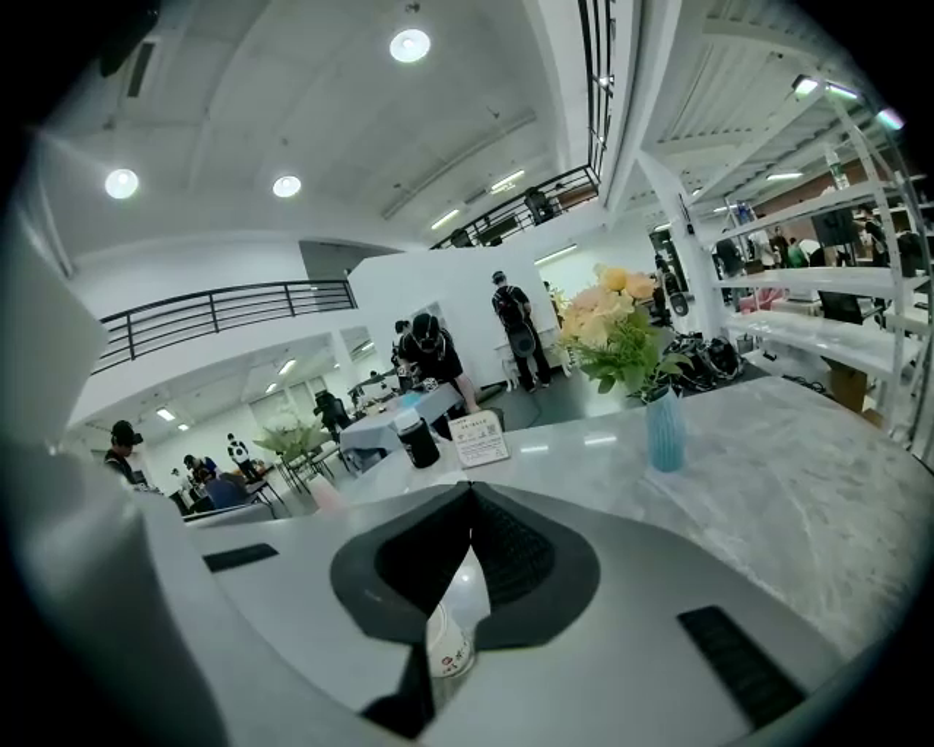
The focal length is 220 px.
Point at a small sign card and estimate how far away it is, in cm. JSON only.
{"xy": [477, 434], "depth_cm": 49.2}
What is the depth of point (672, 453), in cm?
23.4
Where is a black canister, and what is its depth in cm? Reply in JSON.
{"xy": [413, 432], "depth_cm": 56.3}
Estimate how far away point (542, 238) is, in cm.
398.8
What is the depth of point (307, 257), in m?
3.82
